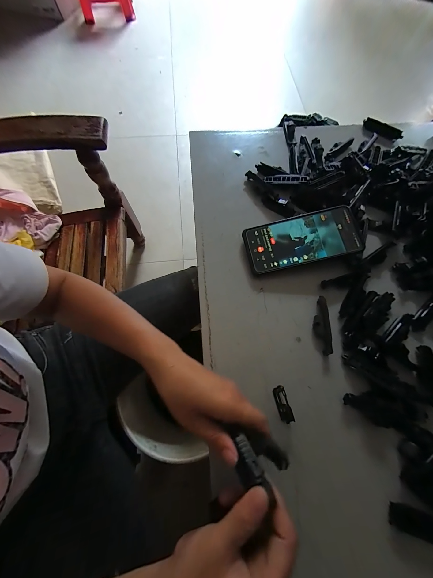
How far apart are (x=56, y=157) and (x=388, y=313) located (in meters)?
1.648

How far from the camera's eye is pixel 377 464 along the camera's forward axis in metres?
0.251

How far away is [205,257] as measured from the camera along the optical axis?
13.66 inches

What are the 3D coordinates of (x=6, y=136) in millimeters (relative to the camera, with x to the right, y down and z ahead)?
(-464, -337, 479)

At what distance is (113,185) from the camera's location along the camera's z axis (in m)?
0.653

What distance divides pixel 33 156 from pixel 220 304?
1.478m

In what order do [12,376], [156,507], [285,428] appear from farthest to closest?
[156,507]
[285,428]
[12,376]

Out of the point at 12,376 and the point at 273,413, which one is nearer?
the point at 12,376

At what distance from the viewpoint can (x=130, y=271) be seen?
38.15 inches

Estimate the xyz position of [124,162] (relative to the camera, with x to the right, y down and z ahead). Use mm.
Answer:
(-530, -727, 1247)

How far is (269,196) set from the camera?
38.2cm

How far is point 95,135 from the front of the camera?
496mm

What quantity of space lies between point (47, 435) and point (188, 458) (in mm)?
258

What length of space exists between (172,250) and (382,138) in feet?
2.595

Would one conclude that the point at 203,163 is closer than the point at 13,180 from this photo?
Yes

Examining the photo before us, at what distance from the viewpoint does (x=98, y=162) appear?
55.2 cm

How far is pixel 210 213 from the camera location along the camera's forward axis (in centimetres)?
37.8

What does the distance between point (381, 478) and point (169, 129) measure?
1.634 meters

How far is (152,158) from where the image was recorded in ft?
4.230

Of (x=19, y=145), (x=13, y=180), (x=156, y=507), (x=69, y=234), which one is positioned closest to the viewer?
(x=156, y=507)

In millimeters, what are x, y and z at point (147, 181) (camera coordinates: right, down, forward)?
(-407, -632, 1276)

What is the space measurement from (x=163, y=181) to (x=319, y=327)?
126.9 cm

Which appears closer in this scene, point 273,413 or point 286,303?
point 273,413
